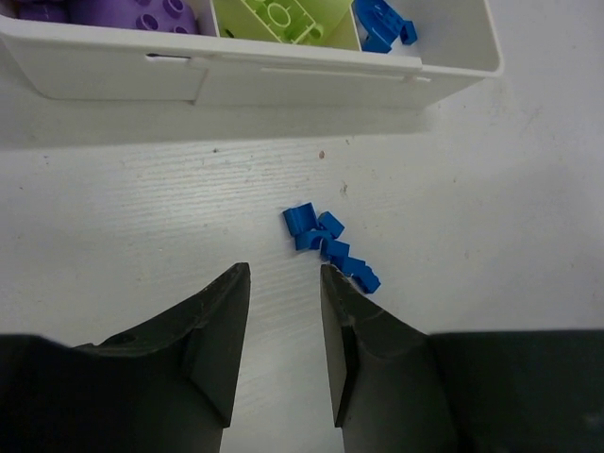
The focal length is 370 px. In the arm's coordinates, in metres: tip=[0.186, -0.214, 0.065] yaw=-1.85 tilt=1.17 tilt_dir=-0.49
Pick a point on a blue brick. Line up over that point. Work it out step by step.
Blue brick: at (327, 222)
Where the gripper would land: (243, 284)
Gap right in the image ≈ 0.049 m
Gap up in the image ≈ 0.039 m
Image right, in the arm's axes = (cos(yaw), sin(yaw)) = (cos(-1.85), sin(-1.85)) = (-0.276, -0.961)
Image up, in the arm's axes = (-sin(yaw), cos(yaw)) = (0.961, -0.276)
Move = gap right × image right + gap up × image up = 0.049 × (-0.276, -0.961) + 0.039 × (0.961, -0.276) = (0.024, -0.058) m
Goal = tip + move = (0.186, -0.214) + (0.024, -0.058) = (0.210, -0.272) m
Length of the move = √(0.024² + (-0.058)²) = 0.063 m
Lined up to begin with (within 0.02 m)? 0.063 ≥ 0.02, so no
